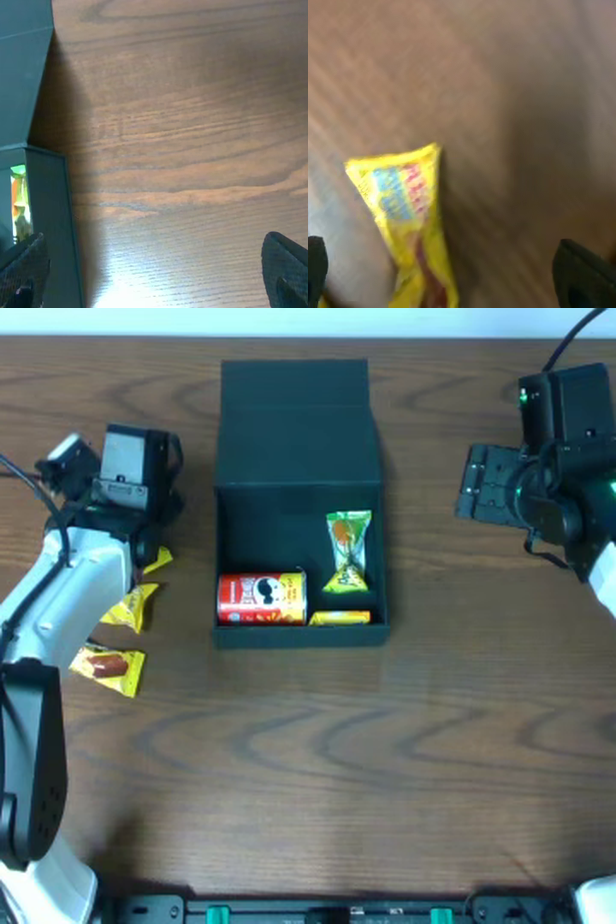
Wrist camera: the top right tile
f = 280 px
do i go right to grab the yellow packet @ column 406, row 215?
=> no
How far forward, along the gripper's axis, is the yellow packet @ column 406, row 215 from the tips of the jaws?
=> 40mm
